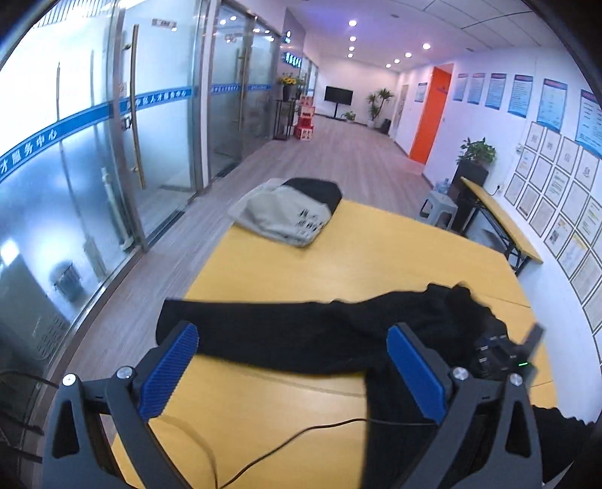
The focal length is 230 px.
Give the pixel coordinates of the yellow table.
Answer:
[368,255]

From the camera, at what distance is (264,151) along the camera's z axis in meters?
3.560

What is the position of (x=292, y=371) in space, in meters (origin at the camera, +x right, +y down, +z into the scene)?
(-0.002, 0.222, 0.408)

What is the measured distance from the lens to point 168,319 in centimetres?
42.1

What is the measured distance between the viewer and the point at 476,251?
34.79 inches

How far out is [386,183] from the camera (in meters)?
3.259

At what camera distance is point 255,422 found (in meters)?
0.326

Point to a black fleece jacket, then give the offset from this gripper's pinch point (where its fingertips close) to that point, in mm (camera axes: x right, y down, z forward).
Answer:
(301,331), offset (17, 124, 344)

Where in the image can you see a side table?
(500,218)

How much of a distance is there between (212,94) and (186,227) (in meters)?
1.440

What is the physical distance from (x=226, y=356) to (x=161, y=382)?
0.373 metres

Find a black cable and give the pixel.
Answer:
(301, 432)

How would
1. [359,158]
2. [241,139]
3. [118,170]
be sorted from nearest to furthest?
[118,170]
[241,139]
[359,158]

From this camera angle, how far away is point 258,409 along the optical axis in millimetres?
347

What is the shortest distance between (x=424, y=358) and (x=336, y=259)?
2.018 feet

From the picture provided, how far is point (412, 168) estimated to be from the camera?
14.052 feet

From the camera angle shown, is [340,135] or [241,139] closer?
[241,139]

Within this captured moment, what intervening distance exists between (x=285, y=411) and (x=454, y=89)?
5114mm

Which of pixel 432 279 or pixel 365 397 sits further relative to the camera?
pixel 432 279

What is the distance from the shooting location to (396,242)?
2.659 feet

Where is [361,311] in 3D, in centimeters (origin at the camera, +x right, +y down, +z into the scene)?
(16.4, 13.2, 53.1)
